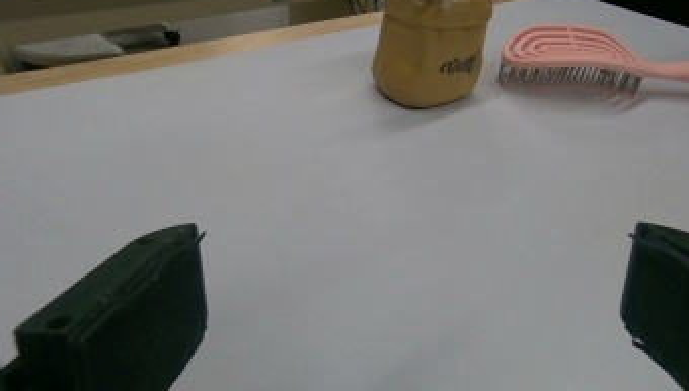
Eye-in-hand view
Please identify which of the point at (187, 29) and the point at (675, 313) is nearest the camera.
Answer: The point at (675, 313) is closest.
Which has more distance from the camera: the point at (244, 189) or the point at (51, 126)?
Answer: That would be the point at (51, 126).
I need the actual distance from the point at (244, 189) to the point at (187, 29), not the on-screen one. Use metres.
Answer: It comes to 2.05 meters.
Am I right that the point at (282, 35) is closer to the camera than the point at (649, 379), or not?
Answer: No
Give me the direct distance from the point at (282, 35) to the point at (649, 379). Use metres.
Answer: Just about 0.47 meters.
